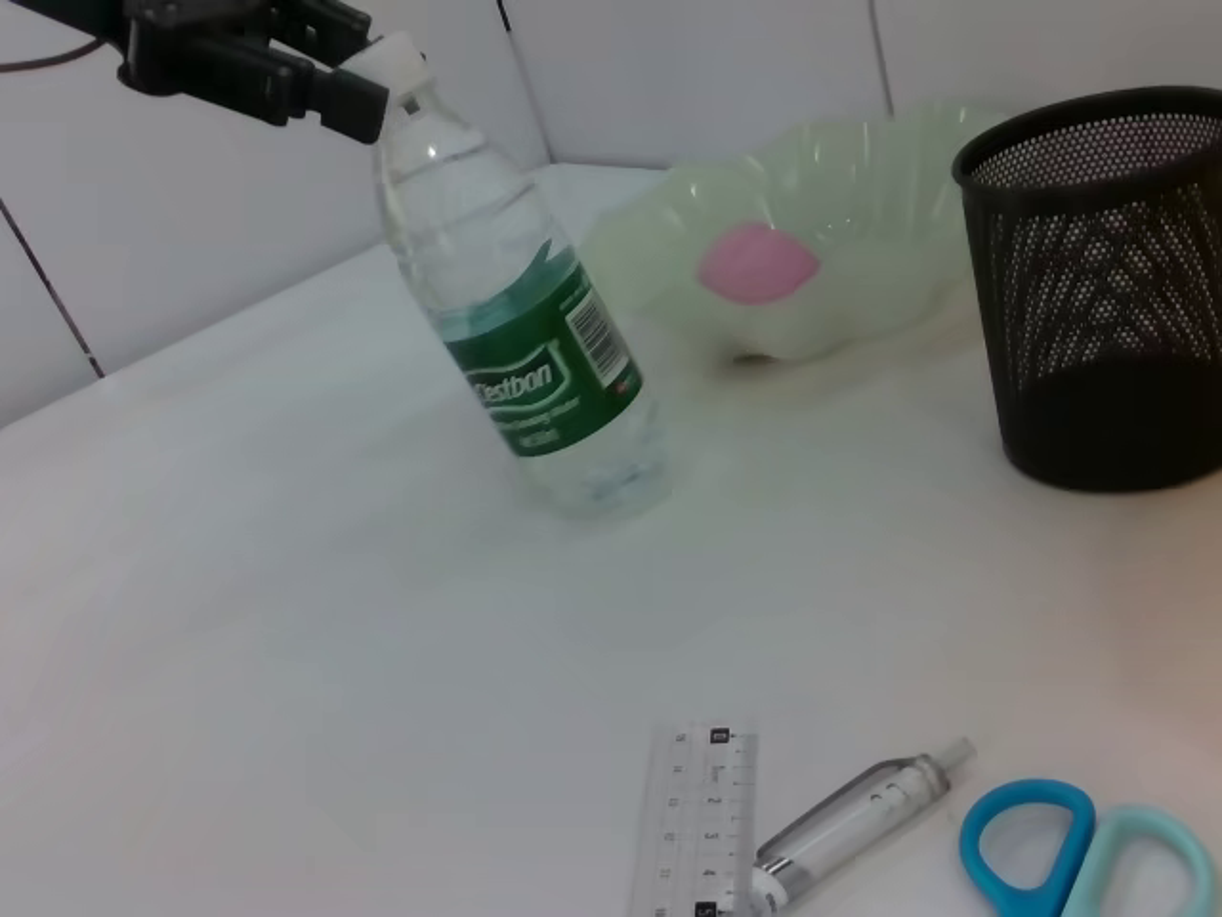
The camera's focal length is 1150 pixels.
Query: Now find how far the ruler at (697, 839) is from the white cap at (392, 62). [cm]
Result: about 26.0 centimetres
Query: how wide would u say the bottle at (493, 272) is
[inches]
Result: about 2.3 inches
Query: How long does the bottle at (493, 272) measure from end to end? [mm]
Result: about 193 millimetres
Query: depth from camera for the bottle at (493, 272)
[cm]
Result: about 39.6 centimetres
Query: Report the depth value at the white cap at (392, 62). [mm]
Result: about 379 millimetres
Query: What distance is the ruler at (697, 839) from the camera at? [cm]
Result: about 28.3 centimetres
